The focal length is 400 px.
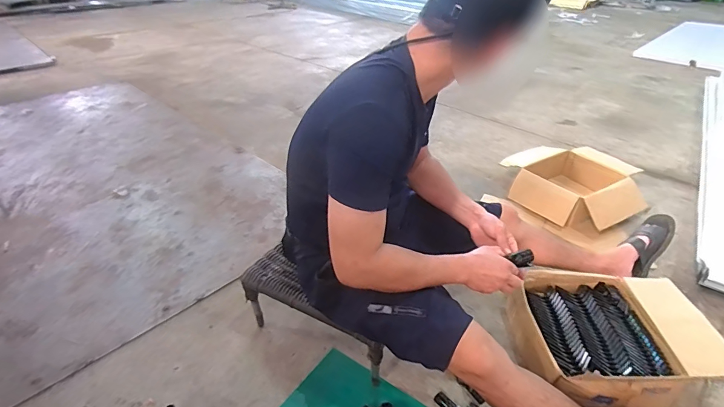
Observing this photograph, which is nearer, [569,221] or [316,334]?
[316,334]

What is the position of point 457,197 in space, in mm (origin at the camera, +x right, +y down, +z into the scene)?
(244, -15, 1010)

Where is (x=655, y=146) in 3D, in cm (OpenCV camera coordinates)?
(156.9, -30.5, 211.7)

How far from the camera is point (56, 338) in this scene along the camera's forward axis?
106.1 cm

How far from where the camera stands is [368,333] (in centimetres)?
80.9

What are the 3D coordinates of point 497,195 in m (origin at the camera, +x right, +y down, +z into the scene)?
(0.599, -0.036, 1.749)

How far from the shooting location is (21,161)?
1.814 meters

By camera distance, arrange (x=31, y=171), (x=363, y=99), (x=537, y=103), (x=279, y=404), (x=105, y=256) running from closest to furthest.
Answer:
(x=363, y=99), (x=279, y=404), (x=105, y=256), (x=31, y=171), (x=537, y=103)

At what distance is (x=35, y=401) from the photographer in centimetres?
92.9

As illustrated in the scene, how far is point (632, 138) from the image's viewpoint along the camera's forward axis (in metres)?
2.175

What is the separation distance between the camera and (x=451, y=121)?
2135 mm

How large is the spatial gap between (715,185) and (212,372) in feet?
6.079

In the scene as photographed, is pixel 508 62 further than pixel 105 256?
Yes

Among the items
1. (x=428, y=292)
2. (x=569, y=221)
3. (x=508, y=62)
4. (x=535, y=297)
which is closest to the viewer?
(x=428, y=292)

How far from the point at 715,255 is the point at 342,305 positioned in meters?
1.114

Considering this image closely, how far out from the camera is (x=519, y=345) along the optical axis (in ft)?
3.422

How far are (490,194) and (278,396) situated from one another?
3.893ft

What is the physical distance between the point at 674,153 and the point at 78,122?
129.35 inches

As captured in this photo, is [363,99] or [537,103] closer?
[363,99]

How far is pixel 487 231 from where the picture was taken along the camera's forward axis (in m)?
0.960

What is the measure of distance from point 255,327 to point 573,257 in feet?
3.144

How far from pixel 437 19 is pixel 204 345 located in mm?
977

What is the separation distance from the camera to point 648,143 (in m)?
2.140
